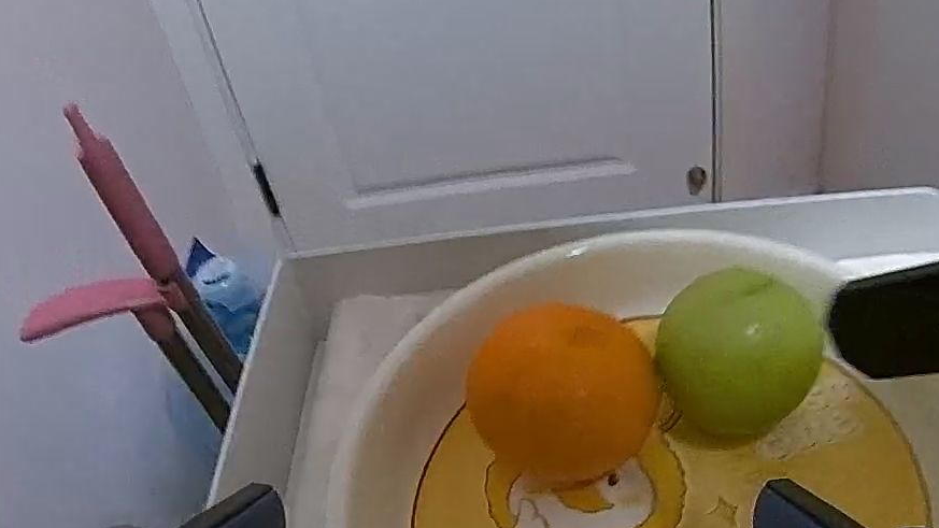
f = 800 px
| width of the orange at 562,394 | 0.056 m |
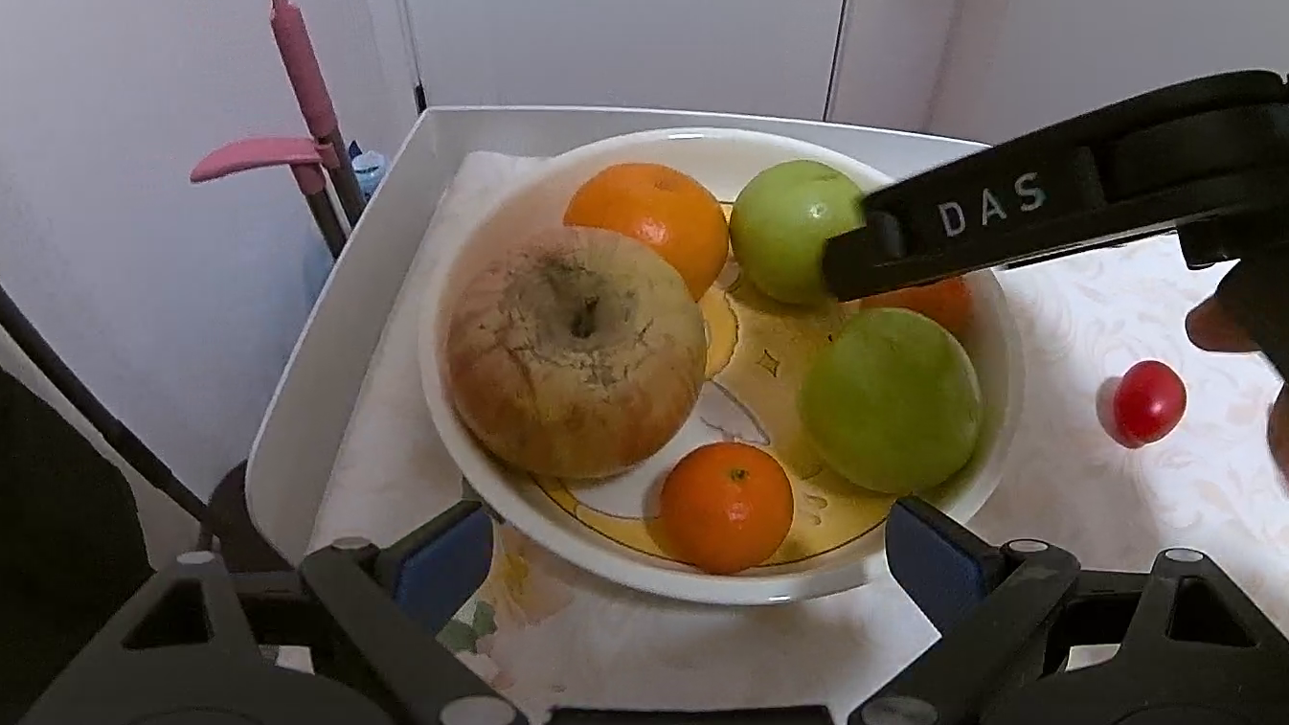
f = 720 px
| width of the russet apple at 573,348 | 0.069 m |
